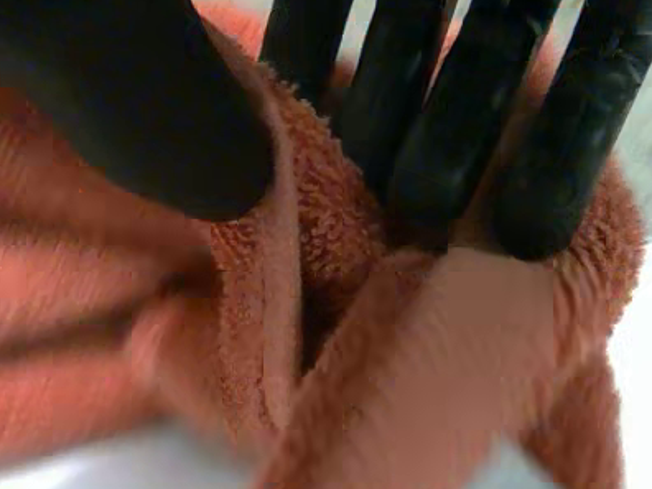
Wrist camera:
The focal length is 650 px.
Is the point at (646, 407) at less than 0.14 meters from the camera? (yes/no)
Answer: No
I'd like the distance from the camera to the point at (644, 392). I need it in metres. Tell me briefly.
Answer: Somewhere near 0.347 meters.
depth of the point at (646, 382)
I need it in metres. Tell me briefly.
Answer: Estimated at 0.354 meters.
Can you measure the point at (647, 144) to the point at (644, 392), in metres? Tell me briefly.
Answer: Close to 0.233 meters.
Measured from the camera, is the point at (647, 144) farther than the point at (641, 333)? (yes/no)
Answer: Yes
